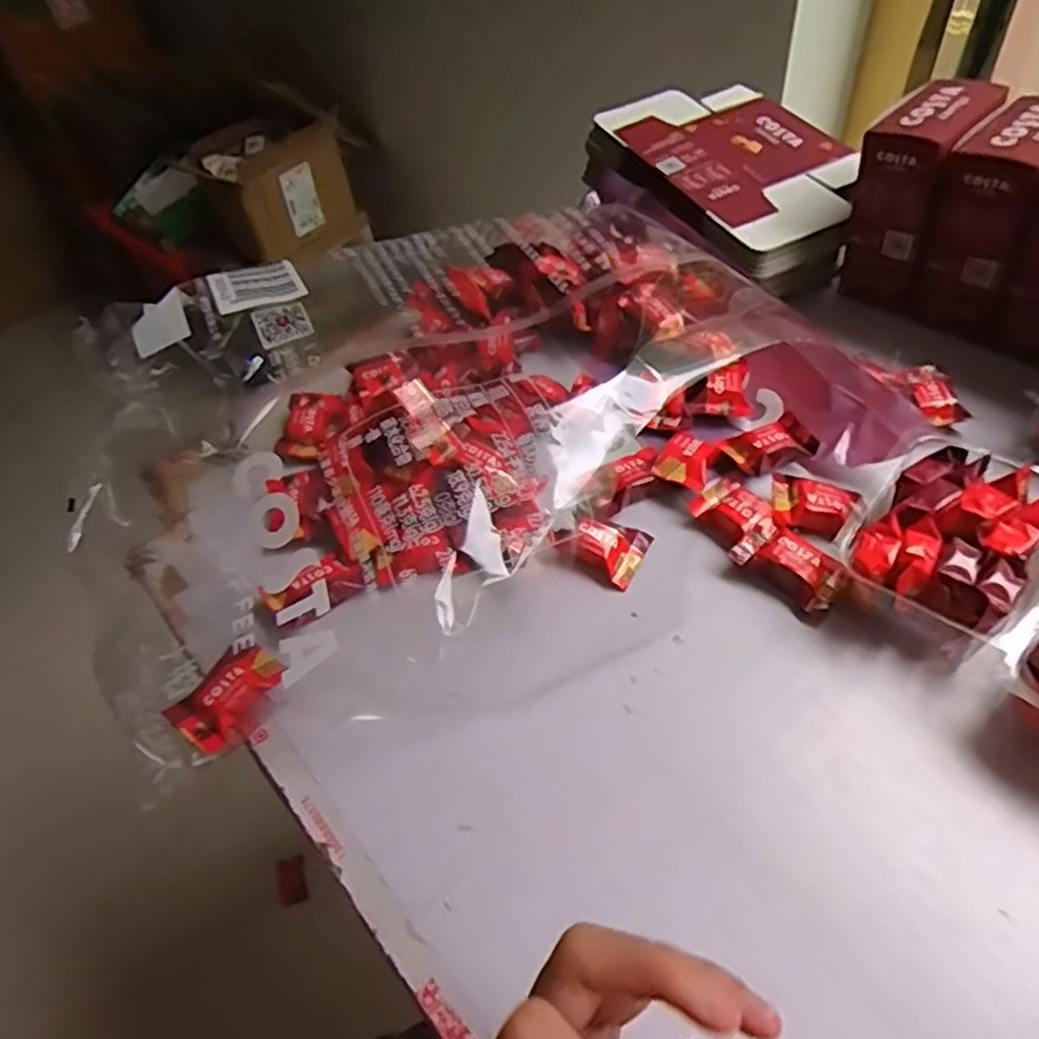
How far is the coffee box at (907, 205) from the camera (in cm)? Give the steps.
Edges: (954, 79), (846, 295)
Physical span ≈ 17.4 cm
Apparent span = √((954 - 846)² + (295 - 79)²) = 241 px
Focal length ≈ 730 px
Depth = focal length · physical span / apparent span = 730 · 17.4 / 241 = 52.7 cm
